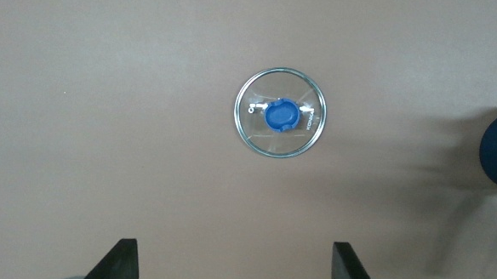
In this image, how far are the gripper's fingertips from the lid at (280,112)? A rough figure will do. The gap from the gripper tips to the lid at (280,112) is around 17 in.
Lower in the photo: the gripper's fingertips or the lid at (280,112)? In the photo, the gripper's fingertips appear lower than the lid at (280,112).
